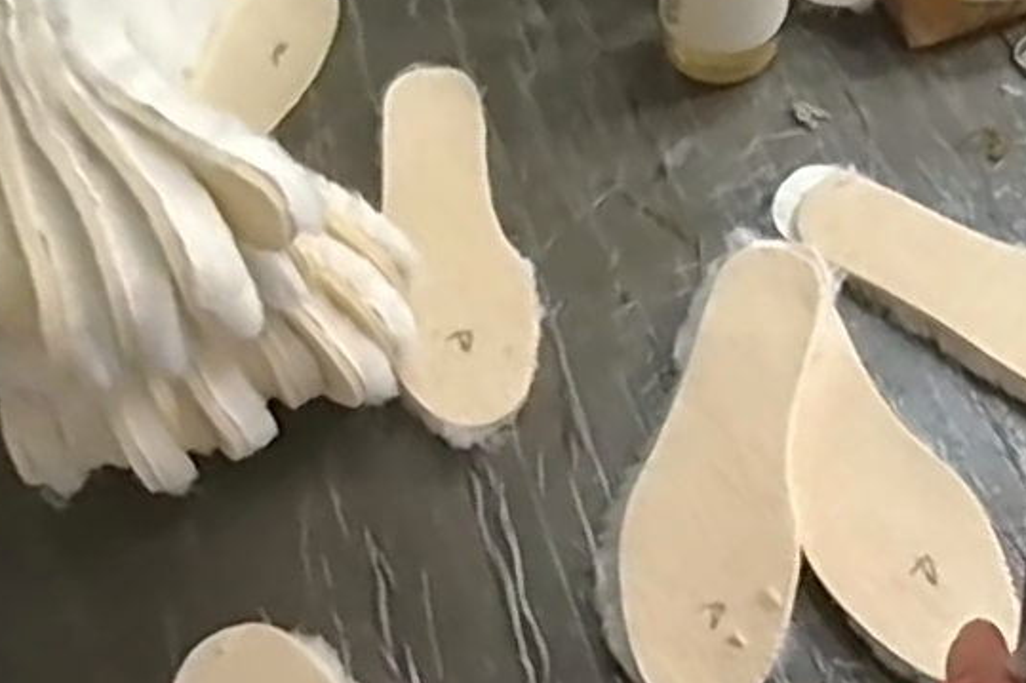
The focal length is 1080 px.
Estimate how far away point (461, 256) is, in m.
0.65
